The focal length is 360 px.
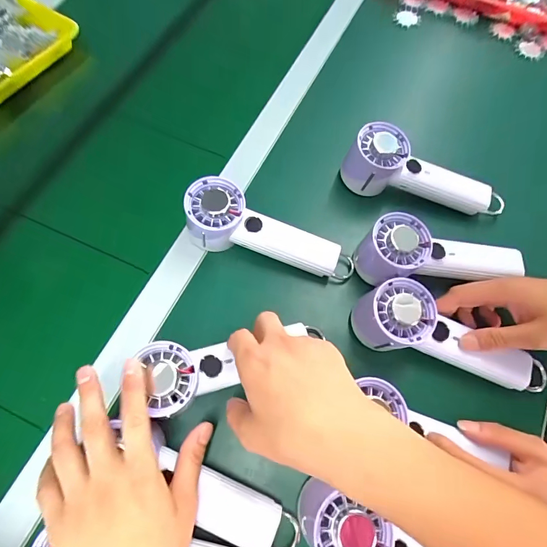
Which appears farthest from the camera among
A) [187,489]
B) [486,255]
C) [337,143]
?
[337,143]

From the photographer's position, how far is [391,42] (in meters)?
0.61

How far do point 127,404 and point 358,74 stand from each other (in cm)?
67.4

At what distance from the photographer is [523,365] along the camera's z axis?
1.160 ft

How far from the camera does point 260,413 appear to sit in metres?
0.24

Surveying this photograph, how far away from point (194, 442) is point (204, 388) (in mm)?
48

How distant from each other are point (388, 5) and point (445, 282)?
478 millimetres

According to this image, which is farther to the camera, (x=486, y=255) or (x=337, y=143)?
(x=337, y=143)

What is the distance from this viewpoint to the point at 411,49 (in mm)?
650

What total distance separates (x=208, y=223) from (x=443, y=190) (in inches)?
11.06

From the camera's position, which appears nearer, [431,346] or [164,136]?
[431,346]

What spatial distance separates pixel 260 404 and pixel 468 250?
0.29 m

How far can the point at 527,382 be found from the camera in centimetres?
35.5

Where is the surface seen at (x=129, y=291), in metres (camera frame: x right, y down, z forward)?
(-0.208, 0.026, 0.515)

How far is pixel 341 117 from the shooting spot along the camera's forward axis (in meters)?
0.79

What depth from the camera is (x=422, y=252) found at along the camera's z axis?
1.227 ft

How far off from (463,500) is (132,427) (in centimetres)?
22.1

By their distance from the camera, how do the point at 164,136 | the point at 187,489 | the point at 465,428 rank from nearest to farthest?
1. the point at 187,489
2. the point at 465,428
3. the point at 164,136

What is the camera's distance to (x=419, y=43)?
2.082 ft

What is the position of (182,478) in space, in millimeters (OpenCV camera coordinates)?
(-73, 164, 287)

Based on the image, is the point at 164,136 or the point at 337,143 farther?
the point at 337,143

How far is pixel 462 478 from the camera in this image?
0.20m

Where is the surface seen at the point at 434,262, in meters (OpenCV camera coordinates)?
(0.172, -0.012, 0.384)
